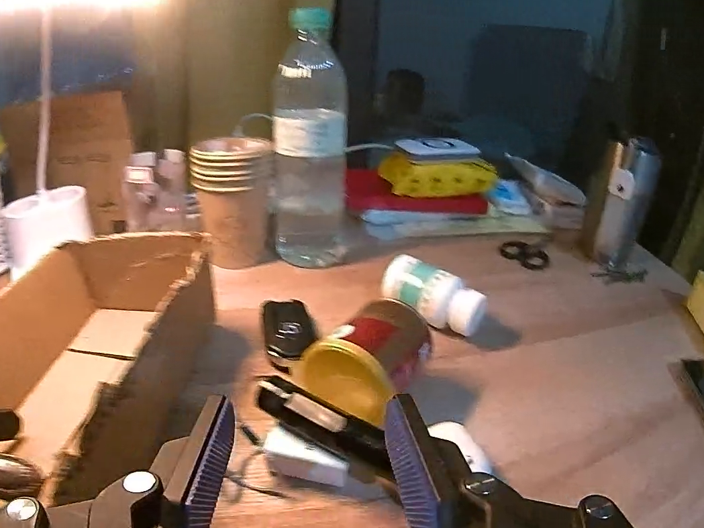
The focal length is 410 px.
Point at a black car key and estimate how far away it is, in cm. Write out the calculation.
Pixel: (288, 330)
Edge pixels: (263, 336), (315, 327)
Size in the image = sqrt((315 - 263)**2 + (336 - 327)**2) = 53 px
True size ~ 3.7 cm
Depth = focal length * true size / size in the image = 410 * 3.7 / 53 = 28.6 cm
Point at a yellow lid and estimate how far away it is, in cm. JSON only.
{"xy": [344, 379], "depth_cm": 21.6}
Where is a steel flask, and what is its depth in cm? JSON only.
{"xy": [624, 199], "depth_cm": 34.4}
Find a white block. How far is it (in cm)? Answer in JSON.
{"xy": [305, 461], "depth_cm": 18.8}
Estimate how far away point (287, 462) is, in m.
0.192
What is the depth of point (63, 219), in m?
0.345
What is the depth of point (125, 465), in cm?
16.1
